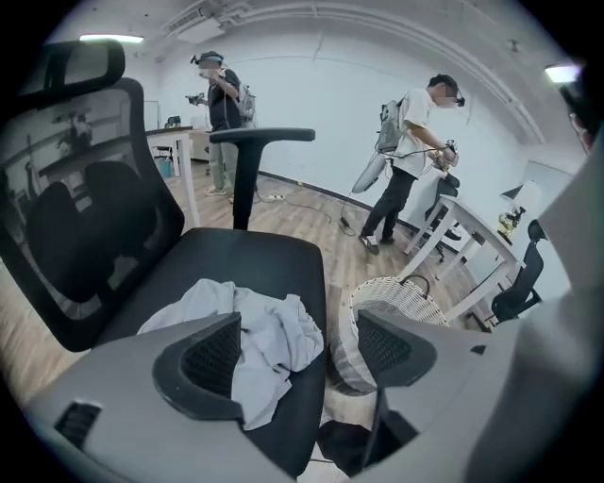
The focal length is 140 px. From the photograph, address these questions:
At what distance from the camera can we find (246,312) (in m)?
0.205

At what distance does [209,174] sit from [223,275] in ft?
8.767

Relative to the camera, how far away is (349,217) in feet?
6.081

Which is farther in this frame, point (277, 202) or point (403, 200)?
point (277, 202)

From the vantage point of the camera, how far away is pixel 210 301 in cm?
20.2

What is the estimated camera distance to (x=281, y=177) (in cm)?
245.9

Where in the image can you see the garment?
(269,325)

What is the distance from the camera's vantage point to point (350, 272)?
1050 mm

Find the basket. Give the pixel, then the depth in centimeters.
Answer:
(392, 297), 52.7 centimeters

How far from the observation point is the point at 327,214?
1.754 metres

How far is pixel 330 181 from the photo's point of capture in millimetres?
2258

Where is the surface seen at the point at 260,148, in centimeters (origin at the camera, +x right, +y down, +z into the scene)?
(-9.8, -22.2, 28.8)

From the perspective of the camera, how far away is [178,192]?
4.718 ft

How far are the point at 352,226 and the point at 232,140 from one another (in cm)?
159.6

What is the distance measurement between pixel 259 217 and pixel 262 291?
1183 millimetres

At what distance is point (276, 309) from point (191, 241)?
336 mm

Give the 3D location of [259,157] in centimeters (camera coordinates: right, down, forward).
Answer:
(-10.5, -21.2, 30.8)

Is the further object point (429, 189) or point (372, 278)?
point (429, 189)

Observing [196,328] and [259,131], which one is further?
[259,131]
